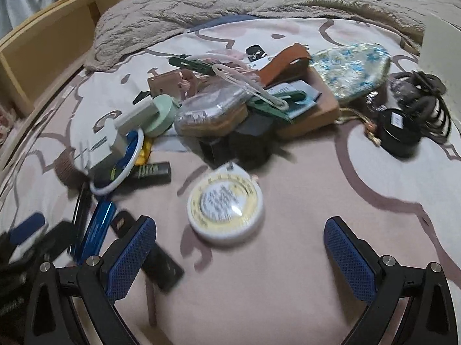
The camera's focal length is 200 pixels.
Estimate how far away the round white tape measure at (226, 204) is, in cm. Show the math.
Real size: about 5.3 cm
Edge pixels: (200, 237), (251, 176)
Apparent size = sqrt((251 - 200)^2 + (237 - 176)^2) = 80 px
Depth = focal length * real size / apparent size = 200 * 5.3 / 80 = 13.2 cm
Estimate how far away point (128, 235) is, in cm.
8.5
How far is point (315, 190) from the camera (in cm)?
13.5
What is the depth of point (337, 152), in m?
0.151
